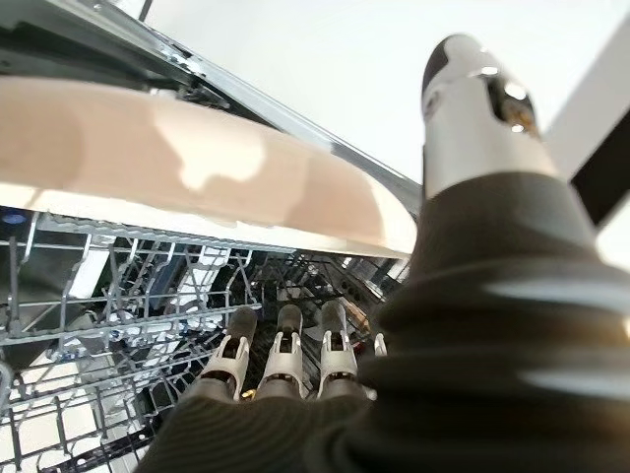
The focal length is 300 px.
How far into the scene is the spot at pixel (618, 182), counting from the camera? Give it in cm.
15 centimetres
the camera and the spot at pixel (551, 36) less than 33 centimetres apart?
Yes
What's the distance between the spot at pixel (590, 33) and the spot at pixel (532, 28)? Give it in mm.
30 millimetres
